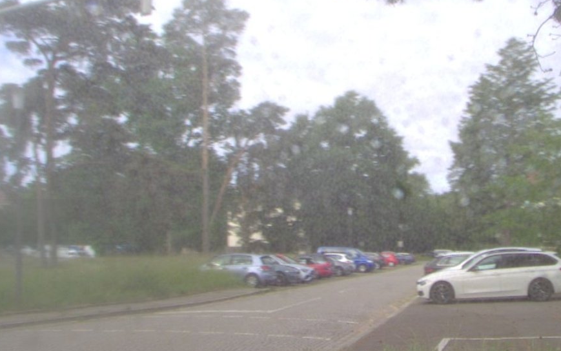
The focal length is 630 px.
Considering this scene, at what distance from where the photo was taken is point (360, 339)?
1079 cm

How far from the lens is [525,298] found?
1879 centimetres

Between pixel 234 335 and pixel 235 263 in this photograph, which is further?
pixel 235 263

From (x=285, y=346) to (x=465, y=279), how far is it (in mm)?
9251

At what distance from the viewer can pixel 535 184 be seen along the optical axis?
87.8 feet

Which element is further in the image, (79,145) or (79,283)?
(79,145)

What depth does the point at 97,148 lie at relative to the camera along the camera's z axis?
32.7 meters

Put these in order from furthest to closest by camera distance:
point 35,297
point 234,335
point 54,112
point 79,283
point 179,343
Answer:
point 54,112, point 79,283, point 35,297, point 234,335, point 179,343

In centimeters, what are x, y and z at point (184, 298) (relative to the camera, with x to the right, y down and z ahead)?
(-299, 373, 1998)

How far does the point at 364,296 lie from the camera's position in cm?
2145

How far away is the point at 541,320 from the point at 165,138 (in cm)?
6615

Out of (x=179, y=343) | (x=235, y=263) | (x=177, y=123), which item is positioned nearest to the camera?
(x=179, y=343)

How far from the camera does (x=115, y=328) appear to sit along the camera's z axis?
1285 centimetres

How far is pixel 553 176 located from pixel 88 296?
2075cm

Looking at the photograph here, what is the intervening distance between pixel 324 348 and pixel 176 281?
12.6m

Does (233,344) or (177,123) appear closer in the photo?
(233,344)

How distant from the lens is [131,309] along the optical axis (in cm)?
1704

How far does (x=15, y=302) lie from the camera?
1616cm

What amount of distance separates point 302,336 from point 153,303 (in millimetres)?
7865

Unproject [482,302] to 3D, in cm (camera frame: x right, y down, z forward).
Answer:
(592, 357, 1787)

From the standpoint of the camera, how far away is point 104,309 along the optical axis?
16437mm

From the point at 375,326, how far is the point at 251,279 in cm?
1471

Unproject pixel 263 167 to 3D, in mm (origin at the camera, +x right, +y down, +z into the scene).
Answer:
(-1967, -785, 77319)
